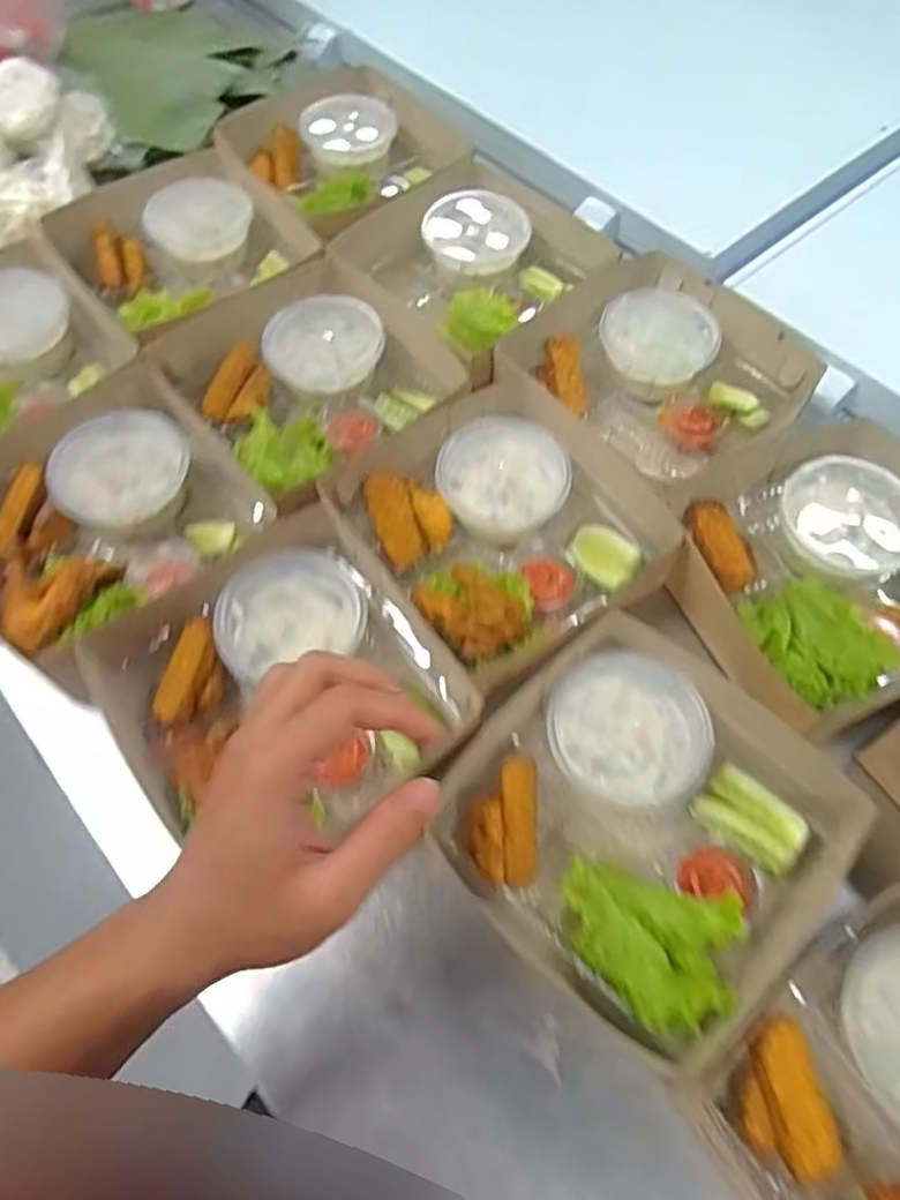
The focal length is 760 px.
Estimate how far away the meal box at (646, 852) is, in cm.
49.0
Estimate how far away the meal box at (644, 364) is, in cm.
67.4
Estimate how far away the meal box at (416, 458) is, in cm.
59.6
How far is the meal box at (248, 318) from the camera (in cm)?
66.9
